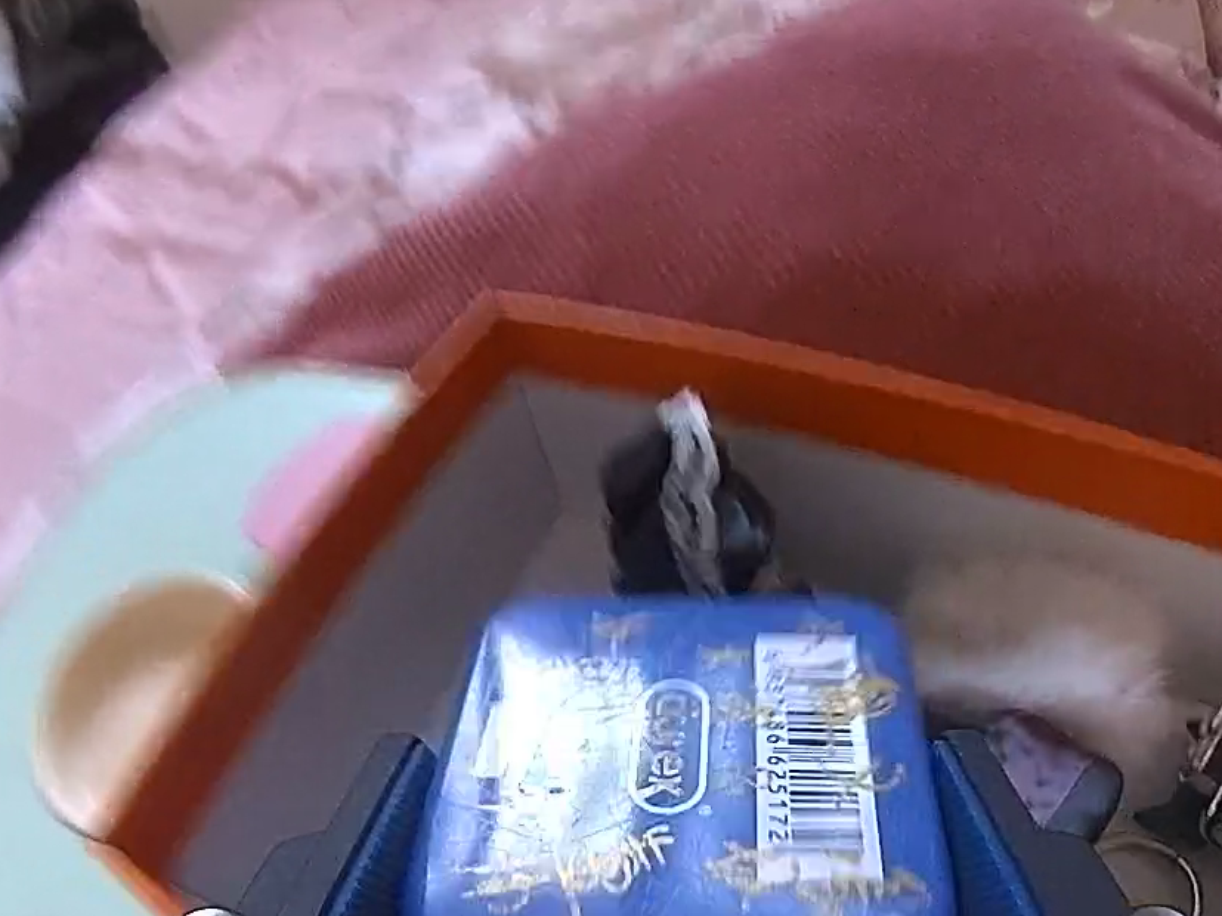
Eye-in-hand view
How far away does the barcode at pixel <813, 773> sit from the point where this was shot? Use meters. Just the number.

0.101

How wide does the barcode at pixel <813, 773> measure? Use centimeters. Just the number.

1.3

